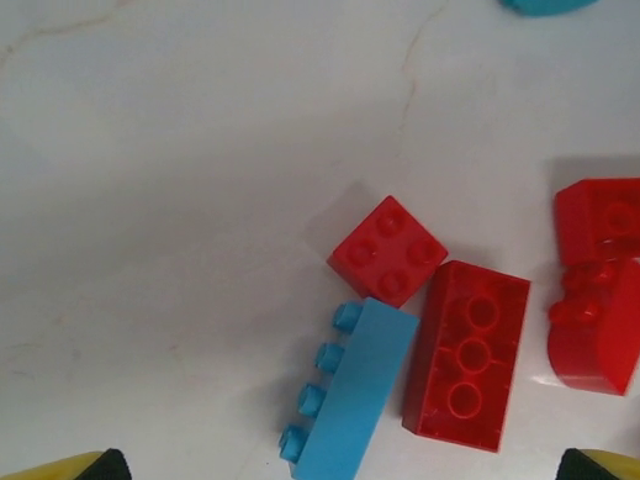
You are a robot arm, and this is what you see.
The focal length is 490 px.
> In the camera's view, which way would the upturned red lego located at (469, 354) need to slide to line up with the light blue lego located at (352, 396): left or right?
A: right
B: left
B: left
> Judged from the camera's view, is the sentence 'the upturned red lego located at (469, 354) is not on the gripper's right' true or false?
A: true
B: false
B: false
